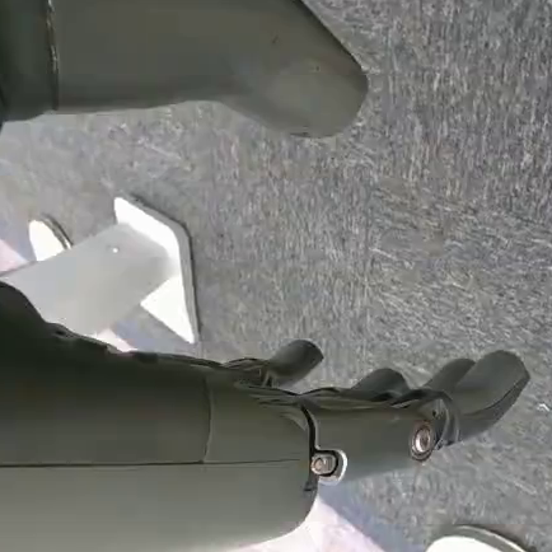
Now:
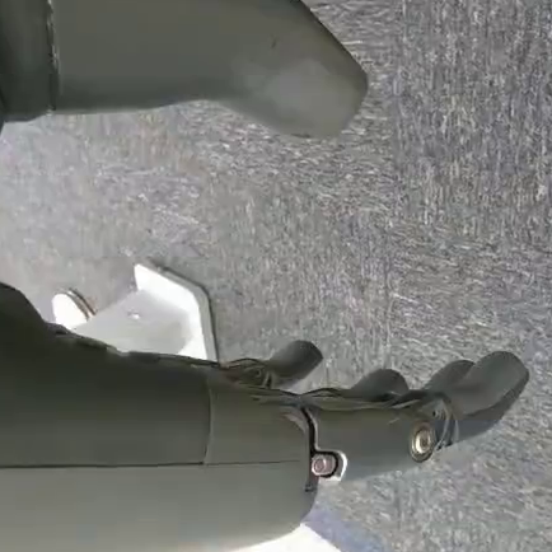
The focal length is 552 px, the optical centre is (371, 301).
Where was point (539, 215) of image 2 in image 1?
[522, 183]
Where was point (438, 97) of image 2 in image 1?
[432, 53]
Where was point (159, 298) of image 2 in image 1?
[139, 233]
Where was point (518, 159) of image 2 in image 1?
[506, 125]
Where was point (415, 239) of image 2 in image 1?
[398, 196]
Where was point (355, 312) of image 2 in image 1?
[335, 263]
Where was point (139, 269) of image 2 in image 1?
[119, 201]
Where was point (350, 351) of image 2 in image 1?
[327, 301]
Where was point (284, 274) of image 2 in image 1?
[266, 219]
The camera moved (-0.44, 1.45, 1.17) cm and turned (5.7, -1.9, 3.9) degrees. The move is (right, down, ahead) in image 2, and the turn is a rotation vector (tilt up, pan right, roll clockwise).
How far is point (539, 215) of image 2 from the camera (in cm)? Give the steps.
Match in image 1: (522, 183)
Lens distortion: small
Without the rotation = (522, 183) rotated by (-5.7, 1.9, -3.9) degrees = (533, 228)
Shift in y = 228 - 215 = 13 px
Pixels from centre = 228 - 301 = -73 px
Depth = (focal length * move down - pixels from centre * move ahead) / shift = (552 * 1.45 - (-73) * 1.17) / 13 = (800.4 - (-85.41)) / 13 = 885.81 / 13 = 68.1 cm
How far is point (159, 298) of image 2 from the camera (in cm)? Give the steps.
Match in image 1: (139, 233)
Lens distortion: small
Without the rotation = (139, 233) rotated by (-5.7, 1.9, -3.9) degrees = (159, 304)
Shift in y = 304 - 298 = 6 px, too small to triangulate
Depth by eye ≈ 142.7 cm
